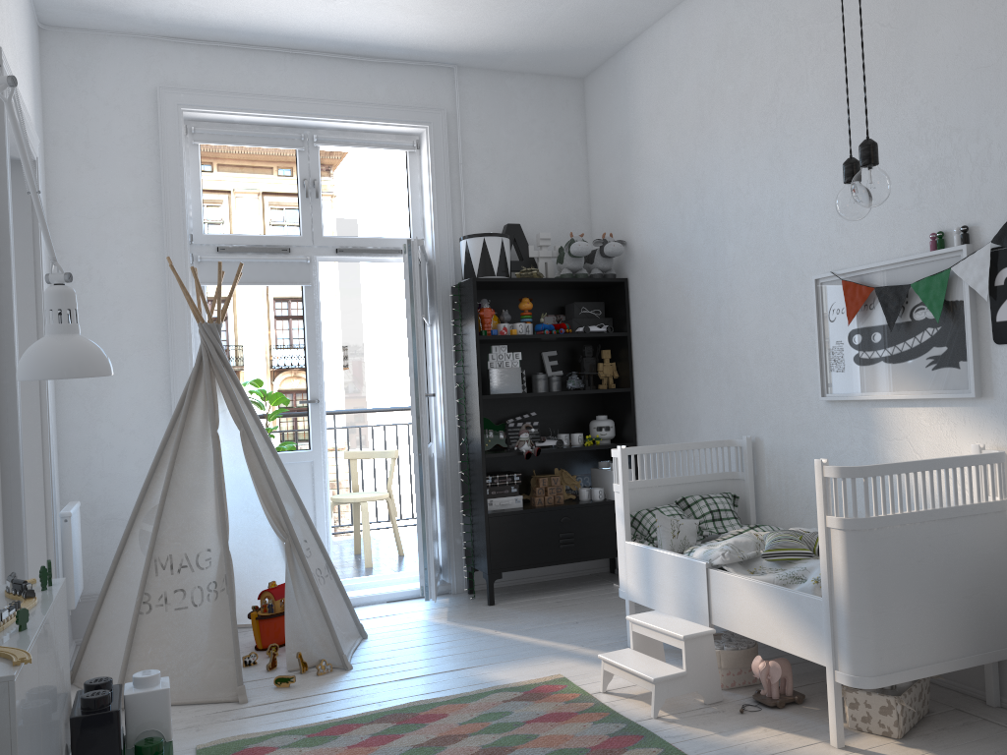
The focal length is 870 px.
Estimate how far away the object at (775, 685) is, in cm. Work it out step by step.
Opposite edges: (752, 697), (805, 697)
Actual size ~ 17.6 cm
Size in the image = 805 - 752 = 53 px
Distance from the camera = focal length * actual size / size in the image = 870 * 17.6 / 53 = 288.9 cm
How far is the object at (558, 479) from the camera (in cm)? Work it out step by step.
Opposite edges: (530, 481), (581, 483)
Actual size ~ 28.1 cm
Size in the image = sqrt((581 - 530)**2 + (483 - 481)**2) = 51 px
Distance from the camera = focal length * actual size / size in the image = 870 * 28.1 / 51 = 479.4 cm
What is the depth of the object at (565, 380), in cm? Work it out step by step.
Opposite edges: (533, 382), (600, 381)
Actual size ~ 37.3 cm
Size in the image = sqrt((600 - 533)**2 + (382 - 381)**2) = 67 px
Distance from the camera = focal length * actual size / size in the image = 870 * 37.3 / 67 = 484.3 cm
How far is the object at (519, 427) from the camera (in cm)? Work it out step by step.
Opposite edges: (533, 411), (533, 446)
Actual size ~ 19.0 cm
Size in the image = 446 - 411 = 35 px
Distance from the camera = focal length * actual size / size in the image = 870 * 19.0 / 35 = 472.3 cm
